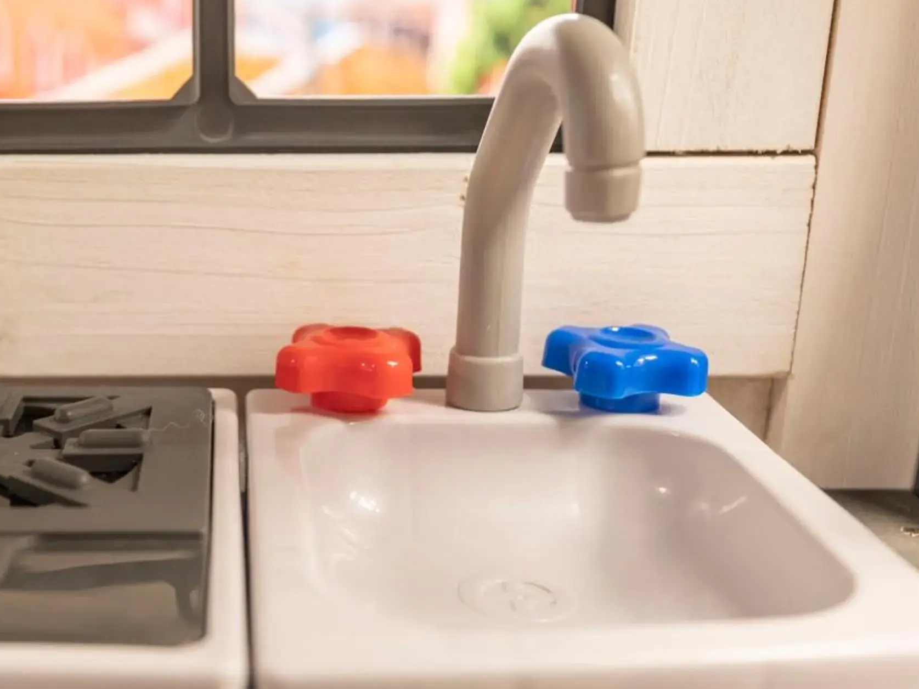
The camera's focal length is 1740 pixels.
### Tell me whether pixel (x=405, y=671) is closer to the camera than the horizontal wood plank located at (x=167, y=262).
yes

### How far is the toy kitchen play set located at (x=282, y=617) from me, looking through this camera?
53.2 cm

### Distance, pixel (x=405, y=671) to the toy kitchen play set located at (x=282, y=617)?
4.5 cm

